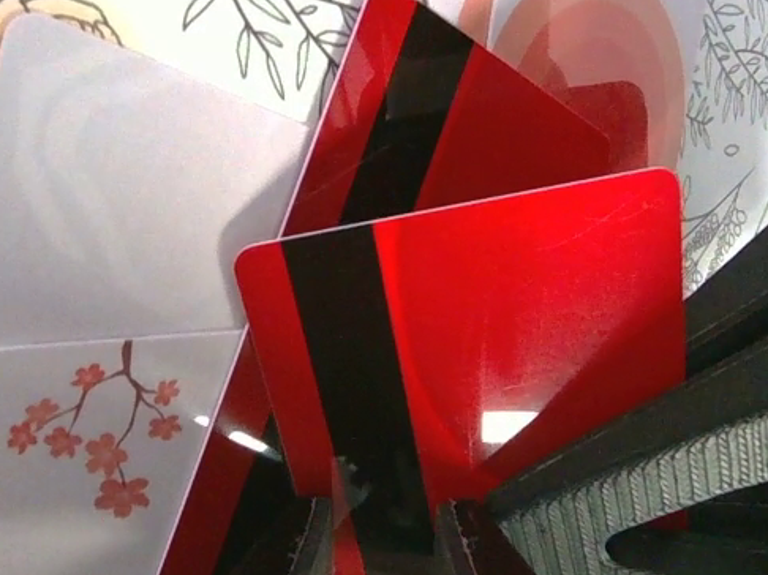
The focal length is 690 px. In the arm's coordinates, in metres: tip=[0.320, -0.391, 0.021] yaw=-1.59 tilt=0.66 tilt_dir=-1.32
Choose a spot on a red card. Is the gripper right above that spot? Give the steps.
Red card: pixel (446, 131)
Where the gripper would land: (385, 534)
Offset right in the image ≈ 0.018 m
Offset up in the image ≈ 0.053 m
Image right, in the arm's axes = (cos(yaw), sin(yaw)) = (cos(-1.59), sin(-1.59)) = (-0.019, -1.000)
Image up, in the arm's axes = (-sin(yaw), cos(yaw)) = (1.000, -0.019)
Move = offset right × image right + offset up × image up = 0.018 × (-0.019, -1.000) + 0.053 × (1.000, -0.019) = (0.053, -0.019) m
Goal = tip + move = (0.320, -0.391) + (0.053, -0.019) = (0.373, -0.410) m
Distance to move = √(0.053² + (-0.019)²) = 0.056 m
Lined up (within 0.02 m)? 0.056 ≥ 0.02, so no
